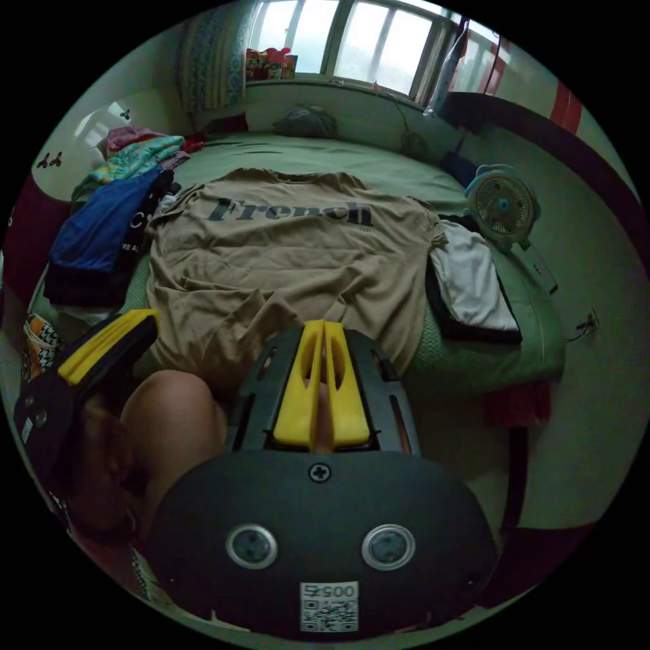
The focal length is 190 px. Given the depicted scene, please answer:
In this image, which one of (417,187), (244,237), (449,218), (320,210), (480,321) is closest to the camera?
(480,321)

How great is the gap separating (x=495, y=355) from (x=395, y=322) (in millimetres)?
258

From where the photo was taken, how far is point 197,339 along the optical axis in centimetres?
24.3

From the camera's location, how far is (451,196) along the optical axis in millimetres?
640

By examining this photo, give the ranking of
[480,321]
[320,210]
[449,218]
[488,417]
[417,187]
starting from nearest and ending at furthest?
[480,321], [320,210], [449,218], [417,187], [488,417]

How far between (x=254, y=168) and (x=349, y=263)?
17.08 inches

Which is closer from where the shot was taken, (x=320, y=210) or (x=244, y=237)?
(x=244, y=237)

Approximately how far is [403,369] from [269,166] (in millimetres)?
745

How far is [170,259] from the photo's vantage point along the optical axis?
0.928 ft

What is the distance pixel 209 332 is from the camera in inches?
9.76

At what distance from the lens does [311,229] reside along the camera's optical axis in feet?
1.151

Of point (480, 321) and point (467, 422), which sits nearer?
point (480, 321)

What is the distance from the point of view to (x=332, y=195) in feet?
1.419

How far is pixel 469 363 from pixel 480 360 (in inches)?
1.34

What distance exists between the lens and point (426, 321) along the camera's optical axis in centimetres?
28.8

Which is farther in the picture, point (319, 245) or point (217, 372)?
point (319, 245)

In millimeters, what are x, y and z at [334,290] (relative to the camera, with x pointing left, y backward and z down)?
(-10, -291, -64)

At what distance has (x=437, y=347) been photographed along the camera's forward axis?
27.7cm

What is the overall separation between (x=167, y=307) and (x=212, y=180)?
19.32 inches

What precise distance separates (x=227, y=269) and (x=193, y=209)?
238 millimetres

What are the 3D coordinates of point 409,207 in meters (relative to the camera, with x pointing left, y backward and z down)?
(-0.199, -0.376, -0.296)

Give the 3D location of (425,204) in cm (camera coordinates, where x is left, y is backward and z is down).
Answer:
(-26.2, -40.3, -33.6)

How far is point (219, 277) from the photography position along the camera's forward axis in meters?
0.280
